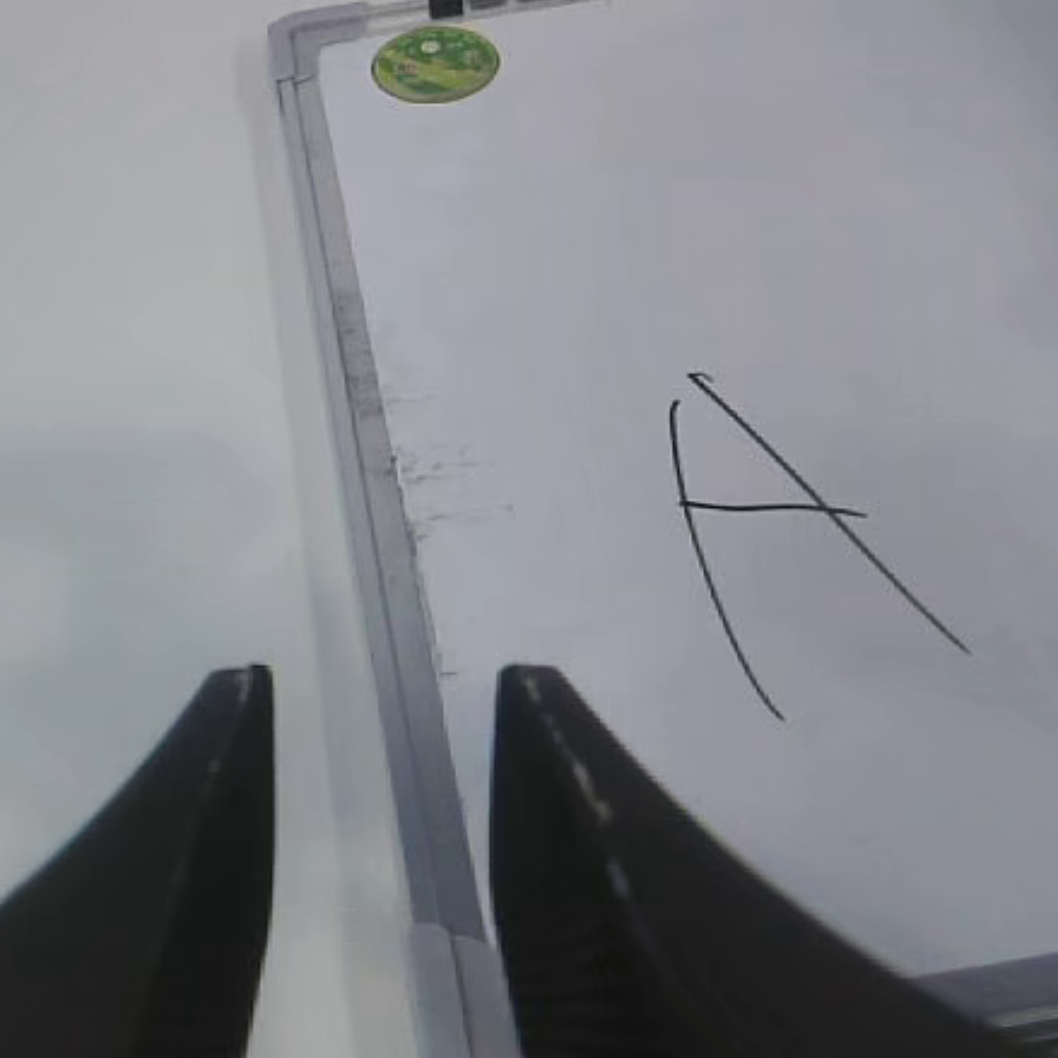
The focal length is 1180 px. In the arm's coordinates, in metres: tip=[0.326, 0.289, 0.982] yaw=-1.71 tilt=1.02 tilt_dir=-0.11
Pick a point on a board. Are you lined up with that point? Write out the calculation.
Board: at (741, 300)
Where the gripper would land if lowered straight down: below the picture
Offset right in the picture: about 0.122 m
Offset up in the picture: about 0.253 m
Picture right, in the arm's axes = (cos(yaw), sin(yaw)) = (cos(-1.71), sin(-1.71)) = (-0.139, -0.990)
Picture up, in the arm's axes = (-sin(yaw), cos(yaw)) = (0.990, -0.139)
Move = offset right * picture right + offset up * picture up = 0.122 * (-0.139, -0.990) + 0.253 * (0.990, -0.139) = (0.234, -0.156) m
Goal = tip + move = (0.326, 0.289) + (0.234, -0.156) = (0.560, 0.133) m
Length of the move = sqrt(0.234^2 + (-0.156)^2) = 0.281 m
Lined up (within 0.02 m)? 0.281 >= 0.02, so no
